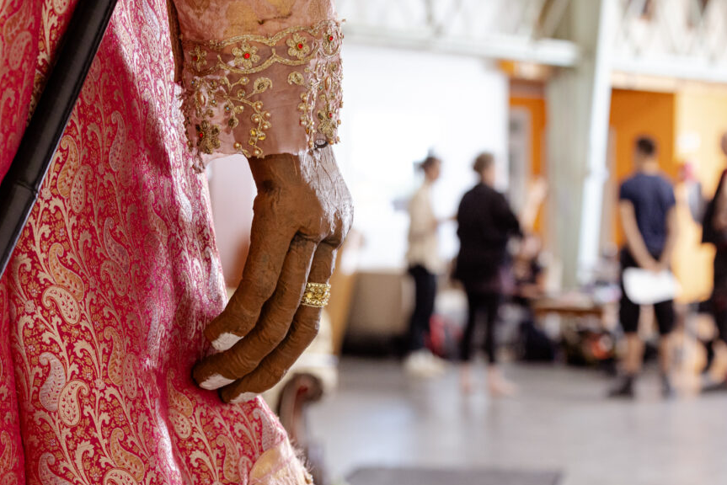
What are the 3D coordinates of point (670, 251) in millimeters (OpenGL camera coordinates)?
(1995, -57, -6299)

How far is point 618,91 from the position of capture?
15.1m

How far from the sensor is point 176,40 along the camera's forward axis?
82 centimetres

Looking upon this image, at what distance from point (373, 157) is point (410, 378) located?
3.82 m

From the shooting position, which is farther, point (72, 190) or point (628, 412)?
point (628, 412)

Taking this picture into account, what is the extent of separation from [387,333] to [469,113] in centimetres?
370

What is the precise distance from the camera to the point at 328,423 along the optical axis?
5.59 metres

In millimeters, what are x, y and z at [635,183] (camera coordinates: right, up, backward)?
(1781, 383, -6355)

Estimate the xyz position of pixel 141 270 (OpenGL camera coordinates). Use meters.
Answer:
(-0.18, -0.02, -0.79)

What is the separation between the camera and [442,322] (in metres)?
8.72

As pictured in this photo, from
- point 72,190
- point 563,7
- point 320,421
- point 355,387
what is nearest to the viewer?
point 72,190

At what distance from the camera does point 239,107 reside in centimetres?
79

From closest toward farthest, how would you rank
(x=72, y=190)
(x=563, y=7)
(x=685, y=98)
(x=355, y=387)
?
(x=72, y=190) < (x=355, y=387) < (x=563, y=7) < (x=685, y=98)

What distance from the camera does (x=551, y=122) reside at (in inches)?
460

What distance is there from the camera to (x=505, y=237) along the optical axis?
664cm

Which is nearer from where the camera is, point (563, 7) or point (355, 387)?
point (355, 387)

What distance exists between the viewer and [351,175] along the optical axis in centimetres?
1055

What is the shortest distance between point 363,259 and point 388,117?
158cm

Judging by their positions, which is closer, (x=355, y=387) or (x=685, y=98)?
(x=355, y=387)

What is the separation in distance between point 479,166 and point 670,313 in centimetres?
159

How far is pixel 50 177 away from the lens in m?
0.74

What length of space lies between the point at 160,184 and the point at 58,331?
0.54ft

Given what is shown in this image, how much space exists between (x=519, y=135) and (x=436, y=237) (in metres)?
7.23
